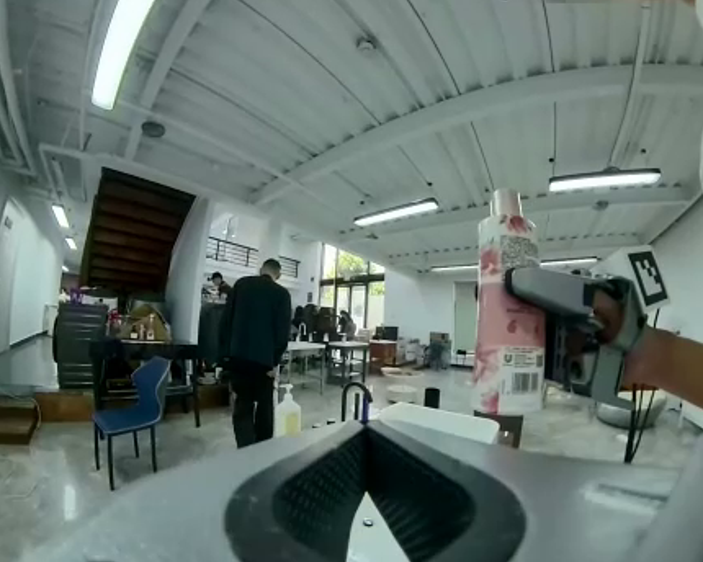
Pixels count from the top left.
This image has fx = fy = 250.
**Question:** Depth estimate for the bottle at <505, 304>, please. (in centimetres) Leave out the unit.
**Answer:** 19.3

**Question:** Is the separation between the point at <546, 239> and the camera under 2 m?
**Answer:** no

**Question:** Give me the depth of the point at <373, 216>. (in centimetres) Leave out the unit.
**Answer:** 323.1

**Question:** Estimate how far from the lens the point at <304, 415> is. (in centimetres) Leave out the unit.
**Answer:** 266.9

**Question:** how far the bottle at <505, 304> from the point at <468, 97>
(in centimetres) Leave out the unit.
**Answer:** 212.3

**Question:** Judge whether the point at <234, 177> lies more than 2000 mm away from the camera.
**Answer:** yes

